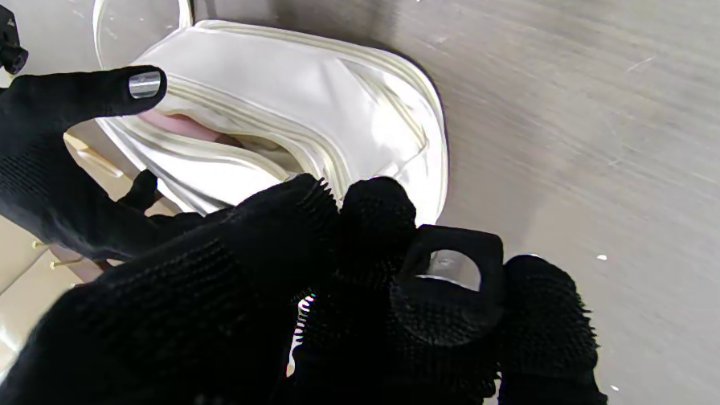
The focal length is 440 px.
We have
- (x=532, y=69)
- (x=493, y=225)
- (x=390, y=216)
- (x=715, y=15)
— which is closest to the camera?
(x=390, y=216)

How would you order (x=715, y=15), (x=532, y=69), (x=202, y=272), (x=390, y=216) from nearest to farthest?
1. (x=202, y=272)
2. (x=390, y=216)
3. (x=715, y=15)
4. (x=532, y=69)

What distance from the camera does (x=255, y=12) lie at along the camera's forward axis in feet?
0.977

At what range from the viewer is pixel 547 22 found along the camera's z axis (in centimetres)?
19.7

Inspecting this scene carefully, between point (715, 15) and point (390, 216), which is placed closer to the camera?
point (390, 216)

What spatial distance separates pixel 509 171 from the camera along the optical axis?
0.853ft

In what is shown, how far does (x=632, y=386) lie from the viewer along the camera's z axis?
316 millimetres

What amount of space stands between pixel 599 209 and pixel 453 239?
0.162m

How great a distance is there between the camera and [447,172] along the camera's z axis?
11.32 inches

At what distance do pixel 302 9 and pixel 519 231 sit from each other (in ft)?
0.628

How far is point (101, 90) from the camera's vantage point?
19.6 centimetres

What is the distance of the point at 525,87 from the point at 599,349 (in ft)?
0.627

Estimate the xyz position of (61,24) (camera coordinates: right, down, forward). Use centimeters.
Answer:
(-38.7, -23.2, 52.0)

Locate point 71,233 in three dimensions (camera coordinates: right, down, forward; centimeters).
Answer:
(-15.9, 1.7, 22.2)

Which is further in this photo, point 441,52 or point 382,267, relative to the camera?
point 441,52

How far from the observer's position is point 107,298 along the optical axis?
62mm

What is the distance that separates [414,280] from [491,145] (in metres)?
0.173

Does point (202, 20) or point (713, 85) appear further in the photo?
point (202, 20)

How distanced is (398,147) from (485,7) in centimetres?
8.4

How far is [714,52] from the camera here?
17.3cm

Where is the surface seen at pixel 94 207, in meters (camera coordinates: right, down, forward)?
(-0.145, 0.003, 0.222)

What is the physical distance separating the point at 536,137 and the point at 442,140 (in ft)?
0.157

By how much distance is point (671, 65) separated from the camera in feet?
0.598
